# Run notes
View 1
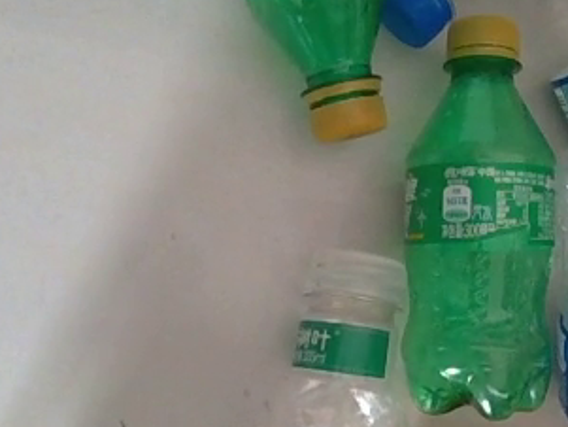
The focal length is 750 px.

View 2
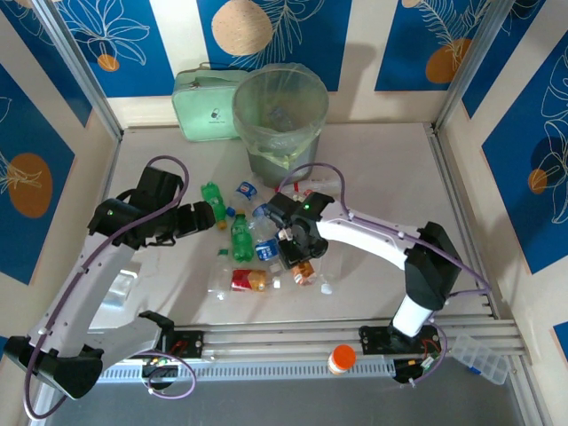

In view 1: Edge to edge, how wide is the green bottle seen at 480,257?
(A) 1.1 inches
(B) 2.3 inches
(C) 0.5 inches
(B)

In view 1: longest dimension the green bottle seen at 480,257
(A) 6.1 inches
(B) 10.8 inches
(A)

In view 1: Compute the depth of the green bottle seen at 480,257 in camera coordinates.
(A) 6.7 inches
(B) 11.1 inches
(B)

